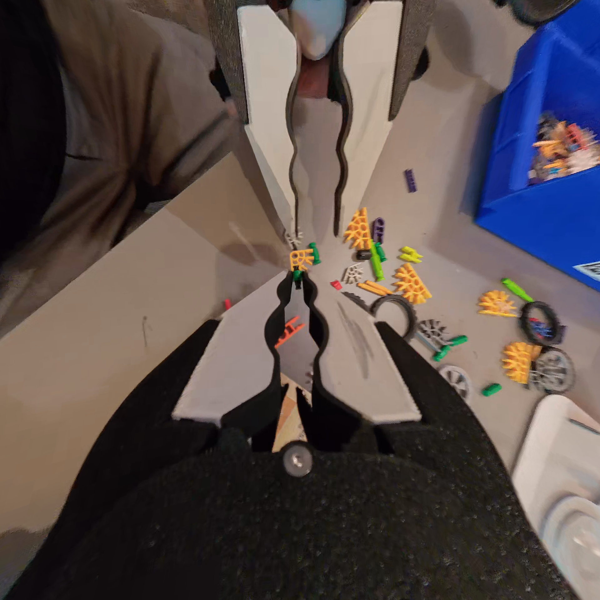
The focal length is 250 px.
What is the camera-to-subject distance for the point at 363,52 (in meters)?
0.112

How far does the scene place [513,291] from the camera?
252 mm

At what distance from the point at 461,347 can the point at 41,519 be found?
31.7 cm

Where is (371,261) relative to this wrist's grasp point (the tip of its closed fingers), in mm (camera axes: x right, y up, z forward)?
(62, 19, 69)

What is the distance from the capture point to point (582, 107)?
0.935ft

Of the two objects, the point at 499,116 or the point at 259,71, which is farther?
the point at 499,116

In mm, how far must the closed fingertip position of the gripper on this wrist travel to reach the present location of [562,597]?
135

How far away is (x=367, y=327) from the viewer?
3.65 inches

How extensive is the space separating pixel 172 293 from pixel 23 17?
0.992ft

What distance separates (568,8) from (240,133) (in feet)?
1.104

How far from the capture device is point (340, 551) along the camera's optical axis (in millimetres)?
40

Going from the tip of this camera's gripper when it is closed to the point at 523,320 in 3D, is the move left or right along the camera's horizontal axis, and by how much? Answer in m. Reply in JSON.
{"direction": "right", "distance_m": 0.218}

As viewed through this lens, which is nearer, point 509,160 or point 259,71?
point 259,71

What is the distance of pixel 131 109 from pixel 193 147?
0.232 ft

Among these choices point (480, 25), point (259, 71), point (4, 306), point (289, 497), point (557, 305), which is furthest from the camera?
point (480, 25)

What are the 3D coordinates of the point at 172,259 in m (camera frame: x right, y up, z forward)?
(-0.092, 0.029, 0.182)

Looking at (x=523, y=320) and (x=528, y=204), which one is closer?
(x=528, y=204)

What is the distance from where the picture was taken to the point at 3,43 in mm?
189

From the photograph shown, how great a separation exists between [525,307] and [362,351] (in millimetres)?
263

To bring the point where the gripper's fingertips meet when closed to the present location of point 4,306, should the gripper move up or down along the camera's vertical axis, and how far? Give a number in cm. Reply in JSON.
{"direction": "down", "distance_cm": 2.1}

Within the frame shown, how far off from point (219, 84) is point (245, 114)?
0.826ft

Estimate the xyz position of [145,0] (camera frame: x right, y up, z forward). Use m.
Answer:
(-0.589, 1.142, 0.960)

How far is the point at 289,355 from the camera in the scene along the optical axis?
0.192 m

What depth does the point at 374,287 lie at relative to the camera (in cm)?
21.4

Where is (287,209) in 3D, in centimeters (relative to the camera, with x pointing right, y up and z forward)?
(-0.7, 5.3, 14.7)

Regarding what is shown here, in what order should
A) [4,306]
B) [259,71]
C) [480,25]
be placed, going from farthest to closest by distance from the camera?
[480,25]
[4,306]
[259,71]

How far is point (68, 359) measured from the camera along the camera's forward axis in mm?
157
